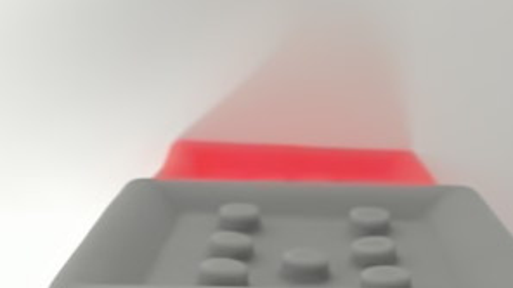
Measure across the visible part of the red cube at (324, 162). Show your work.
Real size ≈ 5.5 cm
Edge pixels: (165, 159), (422, 164)
Size in pixels = √((422 − 165)² + (164 − 159)²) = 257 px
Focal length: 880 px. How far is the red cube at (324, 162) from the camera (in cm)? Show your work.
Distance = focal length × real size / size in pixels = 880 × 5.5 / 257 = 18.8 cm
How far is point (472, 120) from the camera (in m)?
0.193
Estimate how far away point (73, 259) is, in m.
0.101
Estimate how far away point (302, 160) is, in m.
0.187
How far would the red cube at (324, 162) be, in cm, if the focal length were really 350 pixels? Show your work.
Distance = focal length × real size / size in pixels = 350 × 5.5 / 257 = 7.5 cm
